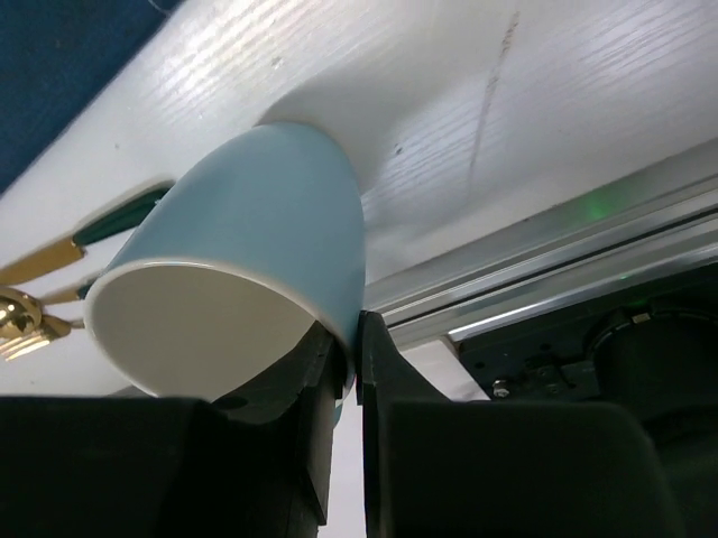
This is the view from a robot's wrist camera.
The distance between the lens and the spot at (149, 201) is 23.0 cm.
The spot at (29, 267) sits 28.7 cm from the camera.
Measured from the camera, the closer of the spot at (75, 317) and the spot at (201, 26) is the spot at (201, 26).
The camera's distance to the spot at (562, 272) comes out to 22.9 cm.
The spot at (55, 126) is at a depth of 21.1 cm.
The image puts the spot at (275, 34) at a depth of 17.1 cm.
